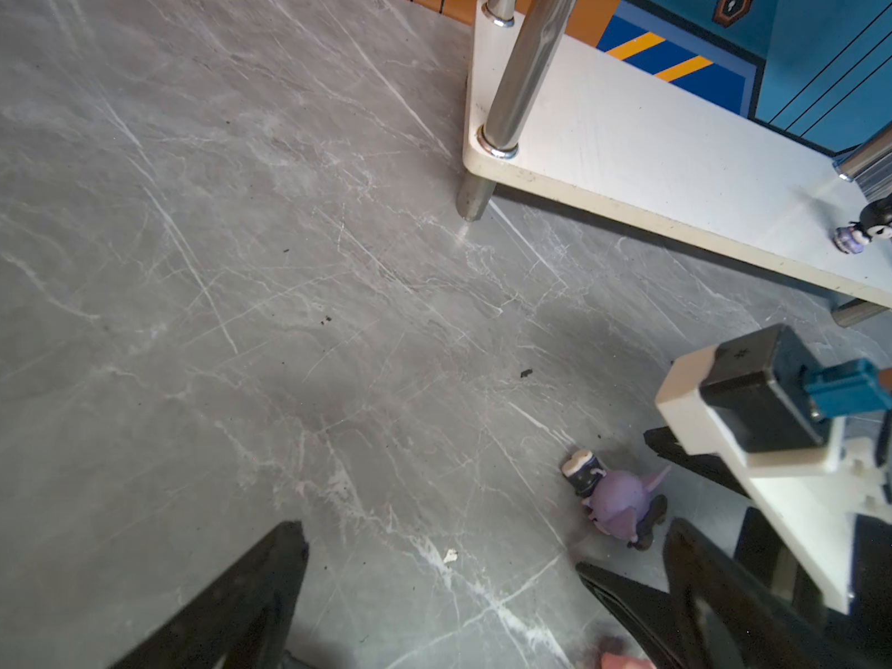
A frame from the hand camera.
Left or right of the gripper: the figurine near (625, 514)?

Right!

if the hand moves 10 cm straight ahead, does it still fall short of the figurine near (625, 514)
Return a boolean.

False

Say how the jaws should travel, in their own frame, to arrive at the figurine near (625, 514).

8.3 cm right / 9.8 cm down / 8.4 cm forward

